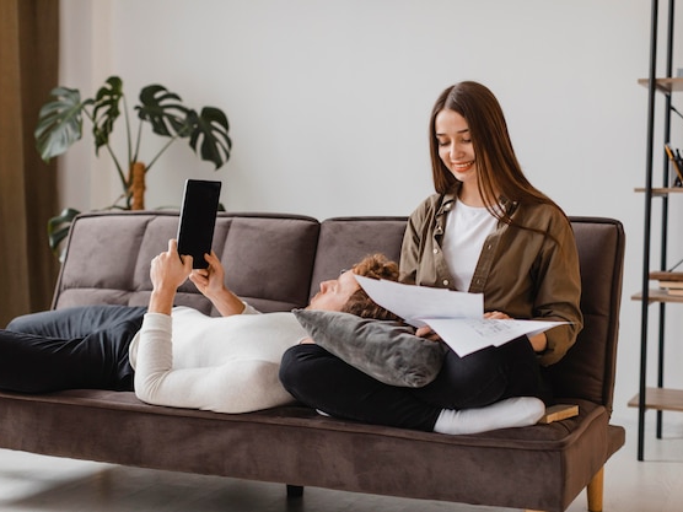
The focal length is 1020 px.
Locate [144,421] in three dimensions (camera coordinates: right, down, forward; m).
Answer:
(-0.45, 0.38, 2.34)

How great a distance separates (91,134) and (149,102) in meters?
0.57

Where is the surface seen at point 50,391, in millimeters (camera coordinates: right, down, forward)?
(-701, 326, 2473)

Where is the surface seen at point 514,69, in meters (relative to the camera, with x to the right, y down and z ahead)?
(0.67, -0.73, 3.98)

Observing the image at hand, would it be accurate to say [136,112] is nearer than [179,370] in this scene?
No

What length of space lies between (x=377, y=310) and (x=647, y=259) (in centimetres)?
145

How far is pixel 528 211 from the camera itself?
2361 mm

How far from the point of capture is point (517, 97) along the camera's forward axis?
3.99m

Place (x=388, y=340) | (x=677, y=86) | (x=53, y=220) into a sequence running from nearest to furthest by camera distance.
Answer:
1. (x=388, y=340)
2. (x=677, y=86)
3. (x=53, y=220)

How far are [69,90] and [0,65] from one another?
0.37 metres

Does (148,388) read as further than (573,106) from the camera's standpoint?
No

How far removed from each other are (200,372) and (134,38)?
277 centimetres

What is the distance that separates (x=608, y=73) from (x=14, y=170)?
2.49 meters

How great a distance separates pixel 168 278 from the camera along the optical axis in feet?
7.75

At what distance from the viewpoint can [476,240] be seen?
2.41 metres

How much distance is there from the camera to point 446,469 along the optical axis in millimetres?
2092

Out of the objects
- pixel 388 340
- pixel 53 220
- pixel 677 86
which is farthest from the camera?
pixel 53 220

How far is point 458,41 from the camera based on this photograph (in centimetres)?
406

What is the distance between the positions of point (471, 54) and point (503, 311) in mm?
1980

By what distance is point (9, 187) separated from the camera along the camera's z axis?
438 centimetres

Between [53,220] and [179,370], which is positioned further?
[53,220]

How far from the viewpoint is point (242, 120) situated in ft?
14.7

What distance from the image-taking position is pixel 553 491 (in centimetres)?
201
